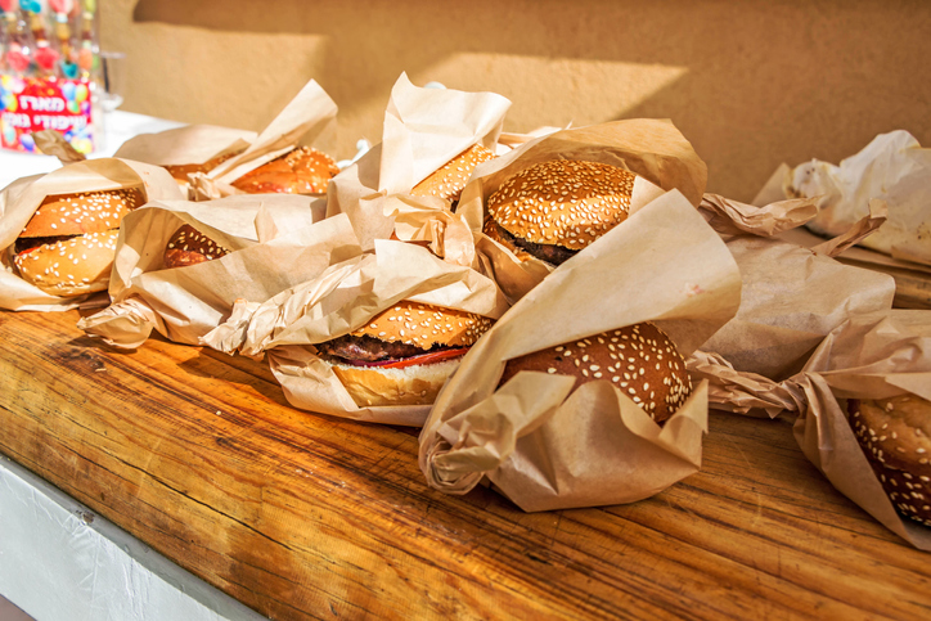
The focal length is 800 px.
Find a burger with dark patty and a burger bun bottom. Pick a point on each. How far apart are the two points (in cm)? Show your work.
Burger with dark patty: pixel (403, 352), depth: about 50.3 cm
Burger bun bottom: pixel (395, 382), depth: about 49.5 cm
Offset in the image plane: about 1.8 cm
Depth offset = 50.3 - 49.5 = 0.8 cm
Total distance = sqrt(offset in the image plane^2 + depth offset^2) = sqrt(1.8^2 + 0.8^2) = 2.0 cm
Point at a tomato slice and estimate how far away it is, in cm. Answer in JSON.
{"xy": [426, 359], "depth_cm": 50.0}
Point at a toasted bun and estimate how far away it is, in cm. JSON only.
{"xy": [620, 367], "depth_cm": 45.2}
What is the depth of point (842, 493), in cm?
46.8
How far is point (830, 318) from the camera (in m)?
0.529
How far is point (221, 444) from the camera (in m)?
0.485
